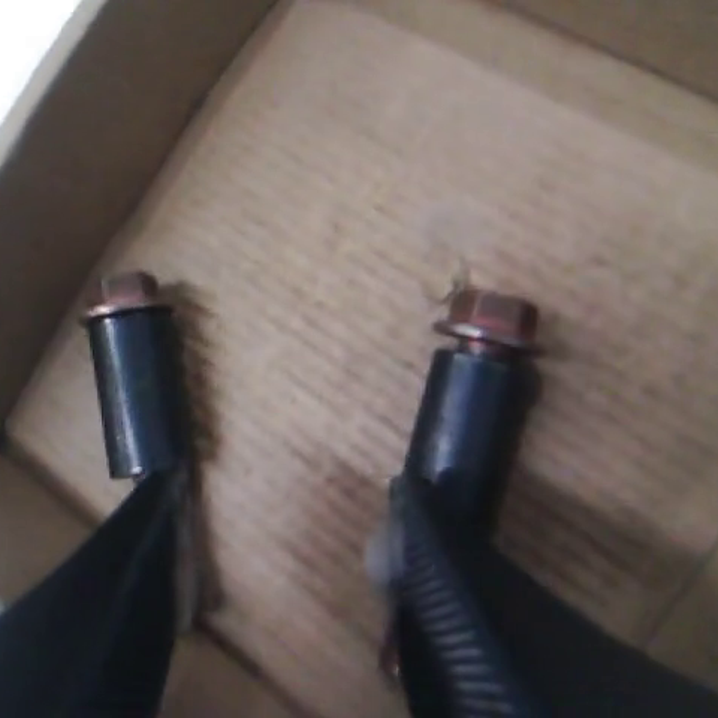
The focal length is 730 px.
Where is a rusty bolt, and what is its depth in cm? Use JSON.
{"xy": [492, 317], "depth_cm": 13.7}
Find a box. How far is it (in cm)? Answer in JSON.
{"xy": [304, 160], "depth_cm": 16.5}
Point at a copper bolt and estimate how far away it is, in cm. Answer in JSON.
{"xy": [130, 290], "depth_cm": 15.7}
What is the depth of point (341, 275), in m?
0.16
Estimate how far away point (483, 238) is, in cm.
15.0
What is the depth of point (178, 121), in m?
0.17
